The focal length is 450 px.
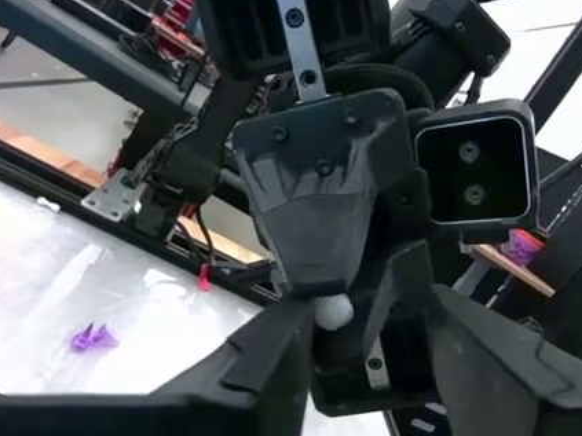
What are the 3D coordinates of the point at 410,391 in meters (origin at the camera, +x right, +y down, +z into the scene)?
(0.052, 0.075, 0.187)

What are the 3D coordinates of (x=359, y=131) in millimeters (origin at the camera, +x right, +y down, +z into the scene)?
(22, -27, 141)

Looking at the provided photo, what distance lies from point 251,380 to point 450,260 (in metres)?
2.661

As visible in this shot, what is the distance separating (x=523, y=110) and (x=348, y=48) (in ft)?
0.238

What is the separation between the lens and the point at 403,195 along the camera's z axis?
0.170 m

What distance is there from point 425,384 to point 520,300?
2.516 m

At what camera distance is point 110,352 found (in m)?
0.403

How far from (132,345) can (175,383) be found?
398 mm

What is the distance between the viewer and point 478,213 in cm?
18.1

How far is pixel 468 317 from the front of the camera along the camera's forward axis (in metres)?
0.083

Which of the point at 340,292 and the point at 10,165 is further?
the point at 10,165

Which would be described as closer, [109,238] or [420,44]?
[420,44]

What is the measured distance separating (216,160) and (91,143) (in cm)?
285.1

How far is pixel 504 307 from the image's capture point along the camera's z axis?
2435 millimetres

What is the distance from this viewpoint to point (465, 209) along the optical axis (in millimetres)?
183

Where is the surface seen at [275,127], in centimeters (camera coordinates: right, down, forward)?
(-0.4, -2.9, 14.3)

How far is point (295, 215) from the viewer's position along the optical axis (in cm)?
11.8

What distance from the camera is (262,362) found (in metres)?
0.067

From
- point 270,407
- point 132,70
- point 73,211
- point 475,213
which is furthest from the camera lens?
point 132,70

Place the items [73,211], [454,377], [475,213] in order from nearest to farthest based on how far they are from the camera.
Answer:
1. [454,377]
2. [475,213]
3. [73,211]

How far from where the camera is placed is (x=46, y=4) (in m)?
0.898

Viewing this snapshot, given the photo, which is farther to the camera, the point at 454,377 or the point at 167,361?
the point at 167,361

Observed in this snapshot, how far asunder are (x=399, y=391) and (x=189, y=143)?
1.409 ft
